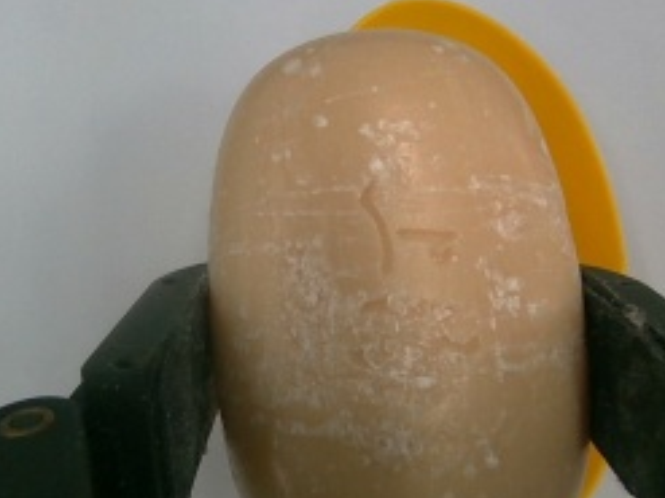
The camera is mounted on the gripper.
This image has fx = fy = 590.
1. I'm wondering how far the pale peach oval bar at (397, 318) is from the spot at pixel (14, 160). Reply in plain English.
That's roughly 17.1 centimeters.
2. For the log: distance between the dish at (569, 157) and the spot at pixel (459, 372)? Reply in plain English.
About 8.6 centimeters apart.
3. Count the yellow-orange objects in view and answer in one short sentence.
There is one yellow-orange object in view.
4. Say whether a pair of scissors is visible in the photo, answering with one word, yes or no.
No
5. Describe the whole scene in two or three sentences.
A large, rounded, peach-tan object that looks like a bar of soap sits between two dark gripper fingers, its surface marked with whitish scuffs and shallow grooves. Behind it, the curved edge of a smooth yellow-orange object shows. The background is a plain pale grey surface.
